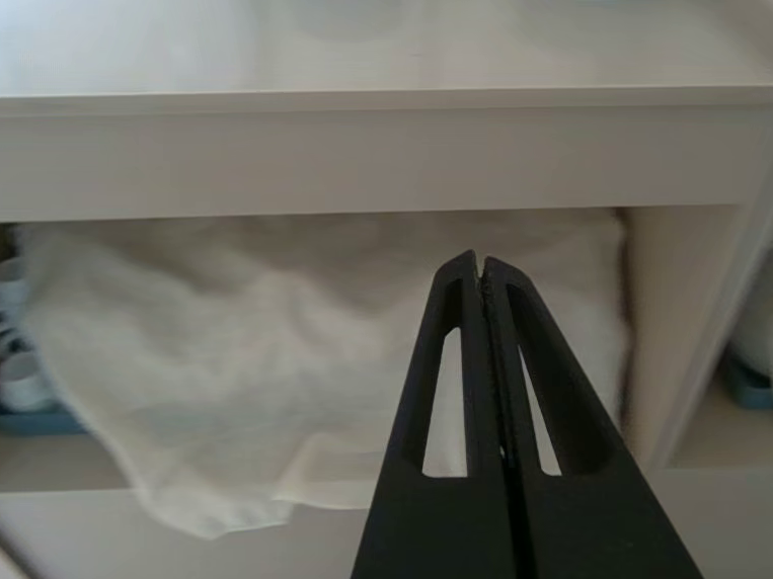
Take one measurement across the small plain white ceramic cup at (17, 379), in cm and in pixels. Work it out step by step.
Actual size ≈ 7.2 cm
Edges: (8, 359), (33, 411)
Size in pixels = √((33 - 8)² + (411 - 359)²) = 58 px
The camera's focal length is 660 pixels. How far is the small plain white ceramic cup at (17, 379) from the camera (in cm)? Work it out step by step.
Depth = focal length × actual size / size in pixels = 660 × 7.2 / 58 = 81.9 cm
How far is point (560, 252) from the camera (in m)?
0.769
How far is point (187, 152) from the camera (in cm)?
46.7
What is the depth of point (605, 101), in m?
0.455
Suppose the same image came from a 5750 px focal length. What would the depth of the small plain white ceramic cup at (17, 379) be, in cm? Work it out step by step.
Depth = focal length × actual size / size in pixels = 5750 × 7.2 / 58 = 713.8 cm
